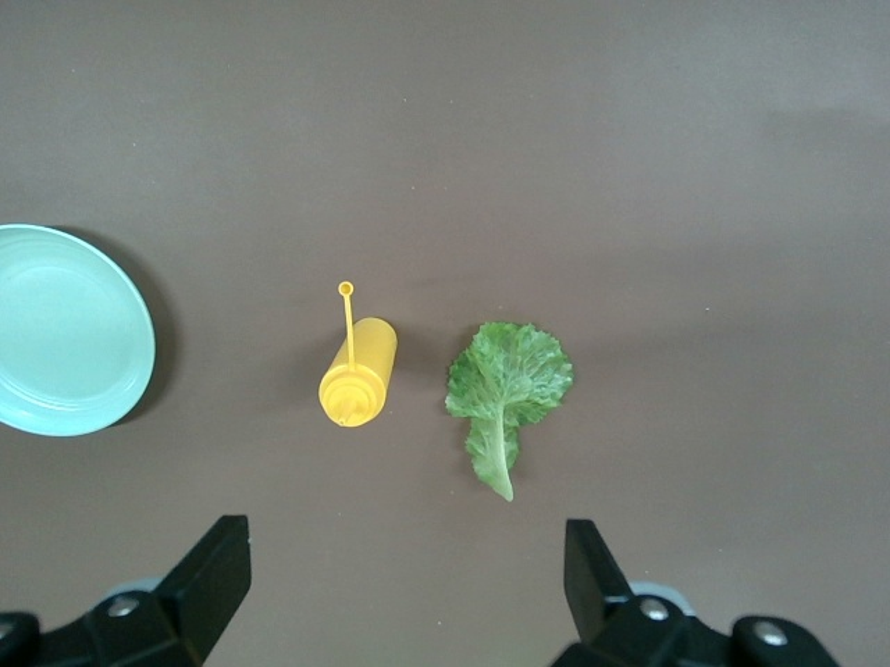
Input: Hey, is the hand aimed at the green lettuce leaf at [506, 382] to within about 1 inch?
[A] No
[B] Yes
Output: A
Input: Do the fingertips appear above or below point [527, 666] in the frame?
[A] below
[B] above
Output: B
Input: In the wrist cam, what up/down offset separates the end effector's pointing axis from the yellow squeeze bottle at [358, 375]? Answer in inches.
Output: up by 0.3 inches
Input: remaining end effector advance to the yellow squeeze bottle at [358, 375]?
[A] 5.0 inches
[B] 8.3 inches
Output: B
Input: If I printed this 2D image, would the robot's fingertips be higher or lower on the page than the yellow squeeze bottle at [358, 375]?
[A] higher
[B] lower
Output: B
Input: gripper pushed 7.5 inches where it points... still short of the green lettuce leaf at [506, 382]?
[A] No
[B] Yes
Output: B
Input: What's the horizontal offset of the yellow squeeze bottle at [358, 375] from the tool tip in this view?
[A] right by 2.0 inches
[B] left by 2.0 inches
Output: B
